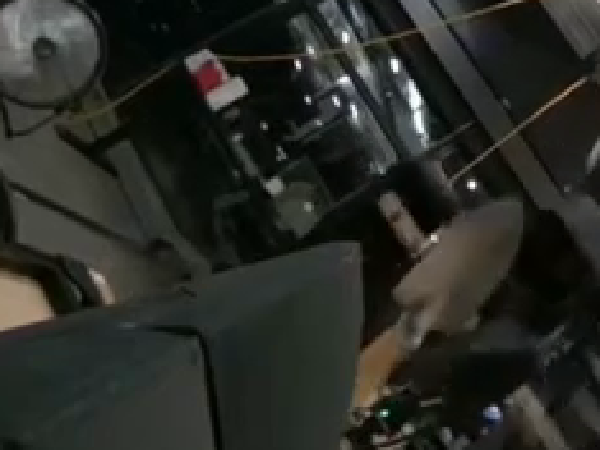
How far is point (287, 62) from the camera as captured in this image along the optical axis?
5.068m

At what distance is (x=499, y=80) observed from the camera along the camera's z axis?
5.219m

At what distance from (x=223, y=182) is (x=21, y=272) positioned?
4.219 metres

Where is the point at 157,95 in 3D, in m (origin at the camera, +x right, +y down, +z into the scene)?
(-0.835, -0.786, 5.142)

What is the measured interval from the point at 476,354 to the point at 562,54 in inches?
206.97

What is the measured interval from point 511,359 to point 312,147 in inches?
182.77

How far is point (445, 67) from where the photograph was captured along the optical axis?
522.0cm

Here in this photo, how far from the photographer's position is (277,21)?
520.1 cm

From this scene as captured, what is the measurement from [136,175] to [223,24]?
3.461ft

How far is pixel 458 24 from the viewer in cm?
527.9

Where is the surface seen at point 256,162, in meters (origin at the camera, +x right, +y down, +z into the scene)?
(-0.235, -0.376, 4.971)

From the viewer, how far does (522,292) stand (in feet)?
1.337

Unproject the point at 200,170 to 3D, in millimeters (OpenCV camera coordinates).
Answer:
(-563, -336, 5058)

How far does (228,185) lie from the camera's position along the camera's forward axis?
5027 millimetres

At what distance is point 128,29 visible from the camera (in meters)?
5.175

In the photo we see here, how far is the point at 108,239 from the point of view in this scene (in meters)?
4.550
